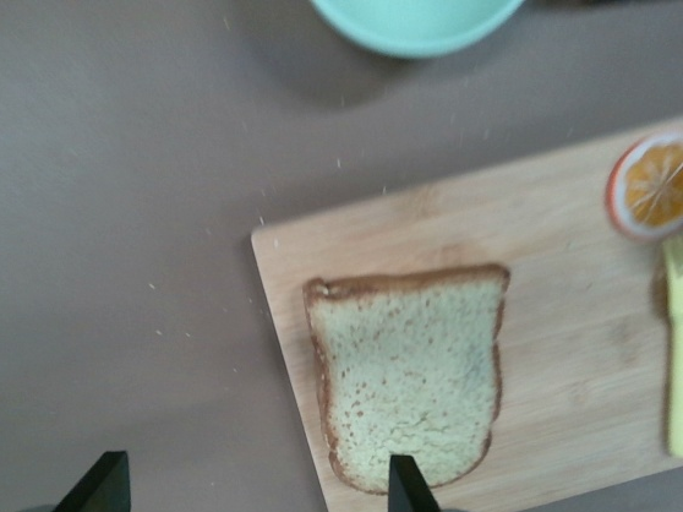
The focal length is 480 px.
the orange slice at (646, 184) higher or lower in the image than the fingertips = higher
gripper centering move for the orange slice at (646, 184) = right 213 mm and up 111 mm
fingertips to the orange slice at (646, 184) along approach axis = 116 mm
